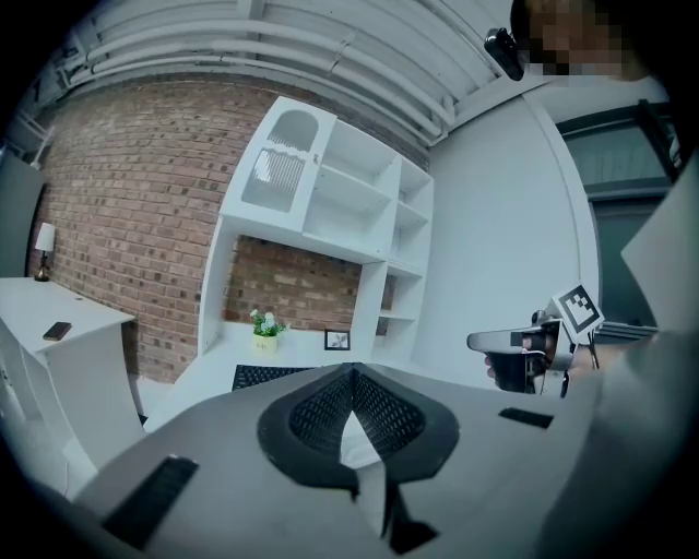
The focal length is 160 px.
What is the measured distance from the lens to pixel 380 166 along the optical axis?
2.920 feet

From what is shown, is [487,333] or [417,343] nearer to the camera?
[487,333]

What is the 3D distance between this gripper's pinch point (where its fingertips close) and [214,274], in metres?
0.649

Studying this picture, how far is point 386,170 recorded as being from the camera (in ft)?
2.878

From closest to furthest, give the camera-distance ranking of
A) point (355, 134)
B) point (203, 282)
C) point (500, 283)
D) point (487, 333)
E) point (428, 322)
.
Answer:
1. point (487, 333)
2. point (203, 282)
3. point (355, 134)
4. point (500, 283)
5. point (428, 322)

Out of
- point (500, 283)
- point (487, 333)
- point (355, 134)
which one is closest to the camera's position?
point (487, 333)

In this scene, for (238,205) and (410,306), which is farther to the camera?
(410,306)

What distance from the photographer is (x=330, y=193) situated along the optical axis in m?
0.811

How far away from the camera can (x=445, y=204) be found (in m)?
1.180

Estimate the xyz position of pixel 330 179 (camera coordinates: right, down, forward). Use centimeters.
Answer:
(-9.1, -46.9, 69.1)

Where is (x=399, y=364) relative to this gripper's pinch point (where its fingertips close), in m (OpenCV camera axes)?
(0.259, 0.401, 0.712)

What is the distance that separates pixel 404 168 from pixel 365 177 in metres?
0.252

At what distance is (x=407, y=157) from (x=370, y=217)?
0.876 metres

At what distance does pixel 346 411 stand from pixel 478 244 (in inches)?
48.34

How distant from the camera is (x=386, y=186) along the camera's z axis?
2.802ft

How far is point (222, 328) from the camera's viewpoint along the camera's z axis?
2.134 feet

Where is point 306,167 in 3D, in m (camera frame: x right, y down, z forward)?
(-0.173, -0.449, 0.567)

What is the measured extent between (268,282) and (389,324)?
777 millimetres

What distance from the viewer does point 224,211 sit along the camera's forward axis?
1.495 ft

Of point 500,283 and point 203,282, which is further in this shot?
point 500,283

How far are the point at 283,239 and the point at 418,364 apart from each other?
1.280 metres

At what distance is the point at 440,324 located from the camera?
1082 millimetres

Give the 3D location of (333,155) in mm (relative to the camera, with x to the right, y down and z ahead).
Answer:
(-98, -753, 849)

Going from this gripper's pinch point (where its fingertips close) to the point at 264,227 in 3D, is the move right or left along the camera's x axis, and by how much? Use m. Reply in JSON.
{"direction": "left", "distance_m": 0.327}

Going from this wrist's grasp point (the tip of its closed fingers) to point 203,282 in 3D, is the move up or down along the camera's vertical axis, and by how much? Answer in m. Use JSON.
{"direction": "up", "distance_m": 0.048}

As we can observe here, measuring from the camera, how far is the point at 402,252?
1.063m

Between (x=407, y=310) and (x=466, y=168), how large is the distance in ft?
4.012
